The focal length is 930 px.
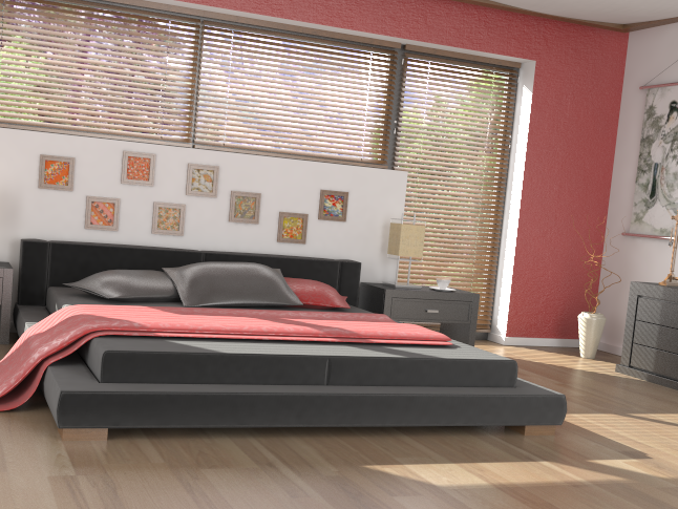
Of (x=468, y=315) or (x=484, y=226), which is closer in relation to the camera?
(x=468, y=315)

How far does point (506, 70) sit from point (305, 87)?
1603mm

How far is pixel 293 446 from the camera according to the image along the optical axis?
352 centimetres

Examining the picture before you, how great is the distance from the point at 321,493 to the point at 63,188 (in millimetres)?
3253

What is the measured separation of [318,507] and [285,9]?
406cm

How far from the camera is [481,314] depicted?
279 inches

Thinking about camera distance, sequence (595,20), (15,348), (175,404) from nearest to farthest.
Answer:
(175,404) < (15,348) < (595,20)

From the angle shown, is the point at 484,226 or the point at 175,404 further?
the point at 484,226

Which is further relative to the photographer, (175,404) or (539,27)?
(539,27)

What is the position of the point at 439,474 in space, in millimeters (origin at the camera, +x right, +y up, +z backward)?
(360, -792, -3324)

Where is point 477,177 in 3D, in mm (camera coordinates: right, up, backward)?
(1025, 567, -6980)

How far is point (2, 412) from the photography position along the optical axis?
11.8 ft

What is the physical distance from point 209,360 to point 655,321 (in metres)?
3.38

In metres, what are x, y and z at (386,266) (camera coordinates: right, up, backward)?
(0.33, -0.08, -6.45)

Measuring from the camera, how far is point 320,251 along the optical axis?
20.5ft

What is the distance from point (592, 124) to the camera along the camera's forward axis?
713 centimetres

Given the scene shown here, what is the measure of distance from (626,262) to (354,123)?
7.58 feet

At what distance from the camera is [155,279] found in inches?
203

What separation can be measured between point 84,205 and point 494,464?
10.4ft

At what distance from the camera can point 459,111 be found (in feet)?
22.6

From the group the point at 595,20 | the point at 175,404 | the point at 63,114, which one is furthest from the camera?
the point at 595,20

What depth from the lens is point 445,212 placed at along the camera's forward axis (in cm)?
691

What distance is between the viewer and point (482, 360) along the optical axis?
4.11m
